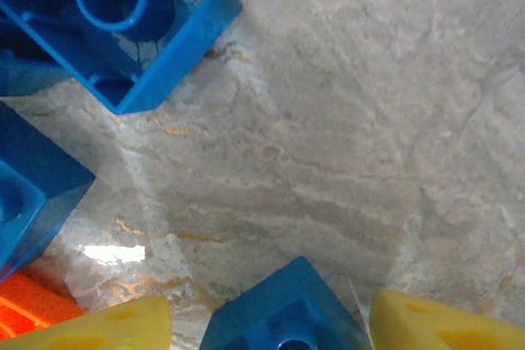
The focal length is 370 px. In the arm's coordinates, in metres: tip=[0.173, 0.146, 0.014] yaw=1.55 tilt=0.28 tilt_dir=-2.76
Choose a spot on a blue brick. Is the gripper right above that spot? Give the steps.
Blue brick: pixel (285, 340)
Spot straight below the gripper: (271, 310)
Offset right in the image ≈ 0.005 m
Offset up in the image ≈ 0.004 m
Image right, in the arm's axes = (cos(yaw), sin(yaw)) = (cos(1.55), sin(1.55)) = (0.021, 1.000)
Image up, in the arm's axes = (-sin(yaw), cos(yaw)) = (-1.000, 0.021)
Move = offset right * image right + offset up * image up = 0.005 * (0.021, 1.000) + 0.004 * (-1.000, 0.021) = (-0.004, 0.005) m
Target = tip + move = (0.173, 0.146) + (-0.004, 0.005) = (0.169, 0.151) m
Length of the move = sqrt((-0.004)^2 + 0.005^2) = 0.006 m
Lined up (within 0.02 m)? 0.006 < 0.02, so yes
